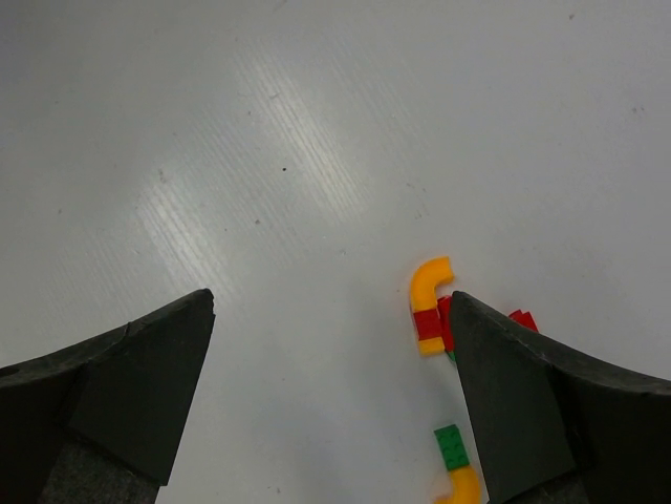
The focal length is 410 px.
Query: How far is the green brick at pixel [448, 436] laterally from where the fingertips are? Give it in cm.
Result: right: 7.5
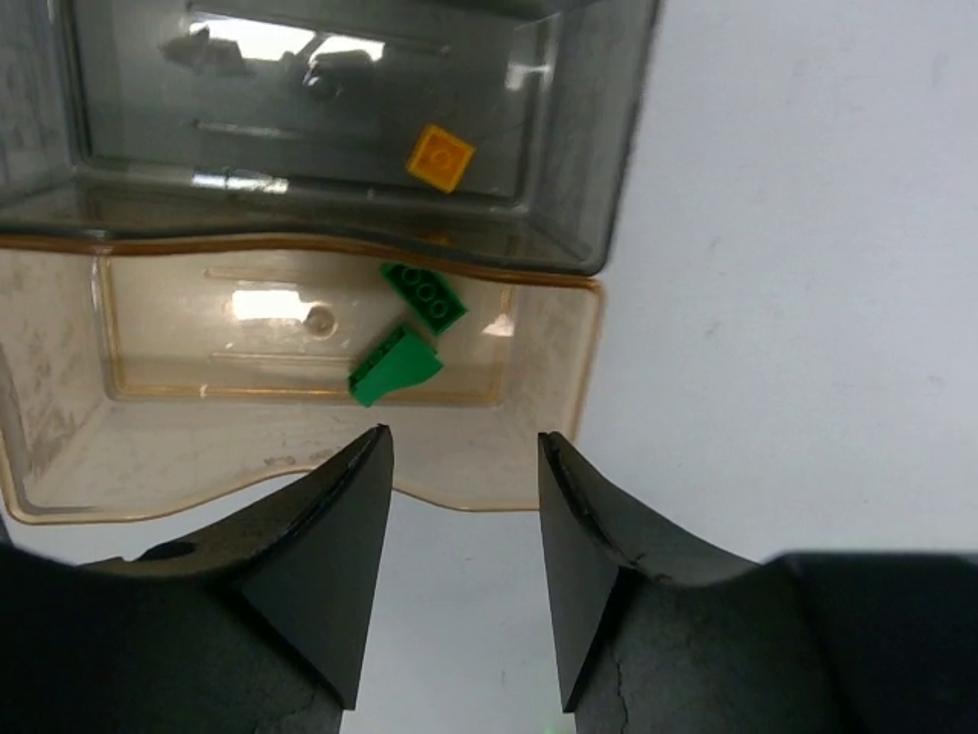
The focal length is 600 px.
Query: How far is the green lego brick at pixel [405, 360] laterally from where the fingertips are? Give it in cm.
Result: left: 2.4
